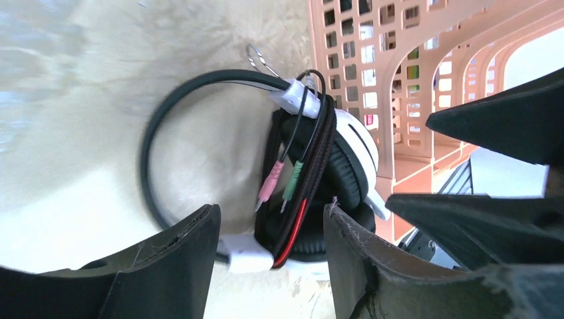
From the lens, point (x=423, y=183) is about 0.321 meters away.
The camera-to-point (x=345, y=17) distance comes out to 0.265 meters.
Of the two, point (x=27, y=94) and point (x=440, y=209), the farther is point (x=27, y=94).
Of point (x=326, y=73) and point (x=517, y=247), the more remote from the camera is point (x=326, y=73).
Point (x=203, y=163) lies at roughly 0.243 meters from the camera.
